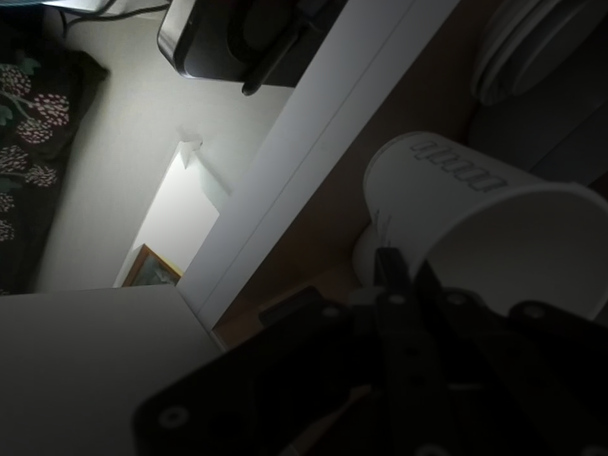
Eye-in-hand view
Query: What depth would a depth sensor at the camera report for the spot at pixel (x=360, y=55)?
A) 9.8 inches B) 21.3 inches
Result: A
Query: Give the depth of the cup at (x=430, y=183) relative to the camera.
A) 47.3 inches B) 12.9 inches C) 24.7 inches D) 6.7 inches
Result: D
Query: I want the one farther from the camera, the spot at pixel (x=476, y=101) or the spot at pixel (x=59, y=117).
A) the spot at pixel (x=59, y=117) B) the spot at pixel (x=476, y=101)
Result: A
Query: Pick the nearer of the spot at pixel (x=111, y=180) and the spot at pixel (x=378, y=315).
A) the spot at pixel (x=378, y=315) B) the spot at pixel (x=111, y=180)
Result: A
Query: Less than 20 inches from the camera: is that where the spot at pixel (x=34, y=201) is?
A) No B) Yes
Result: A
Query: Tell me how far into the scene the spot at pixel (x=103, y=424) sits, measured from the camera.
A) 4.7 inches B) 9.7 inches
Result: B
